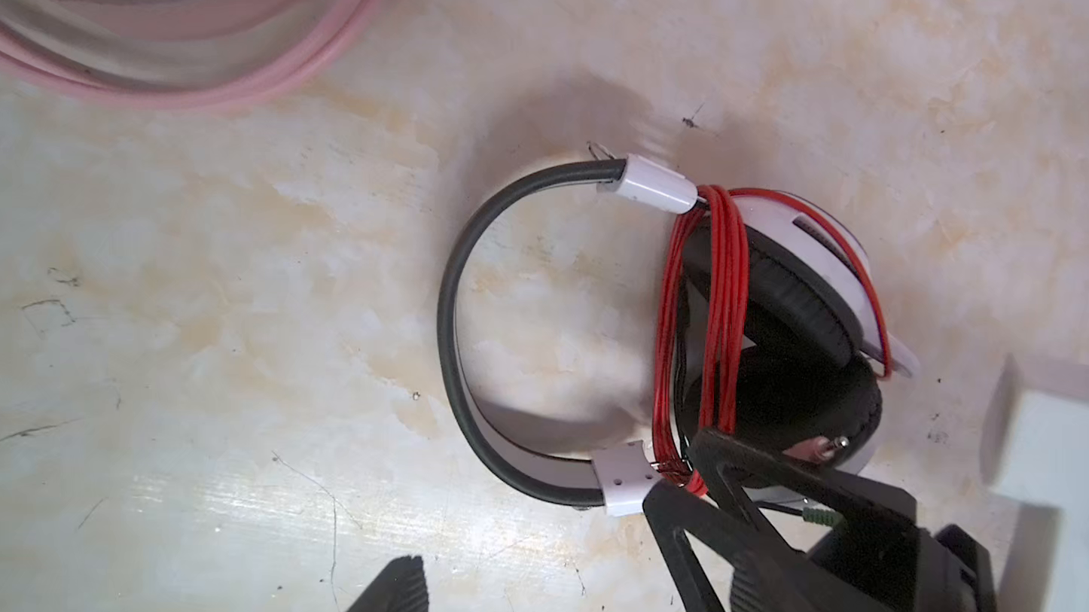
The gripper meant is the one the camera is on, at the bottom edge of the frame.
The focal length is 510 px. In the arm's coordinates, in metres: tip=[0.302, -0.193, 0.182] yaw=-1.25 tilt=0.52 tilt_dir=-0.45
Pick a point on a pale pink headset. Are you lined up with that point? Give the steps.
Pale pink headset: pixel (1, 7)
Going straight down, the gripper lands at: (444, 380)
Error right in the picture: about -0.152 m
Error up in the picture: about 0.140 m
Picture right, in the arm's axes = (cos(yaw), sin(yaw)) = (cos(-1.25), sin(-1.25)) = (0.315, -0.949)
Picture up, in the arm's axes = (-sin(yaw), cos(yaw)) = (0.949, 0.315)
Move = error right * picture right + error up * picture up = -0.152 * (0.315, -0.949) + 0.140 * (0.949, 0.315) = (0.085, 0.188) m
New position = tip + move = (0.302, -0.193) + (0.085, 0.188) = (0.387, -0.005) m
Distance to move = sqrt(0.085^2 + 0.188^2) = 0.206 m
Lined up (within 0.02 m)? 0.206 >= 0.02, so no
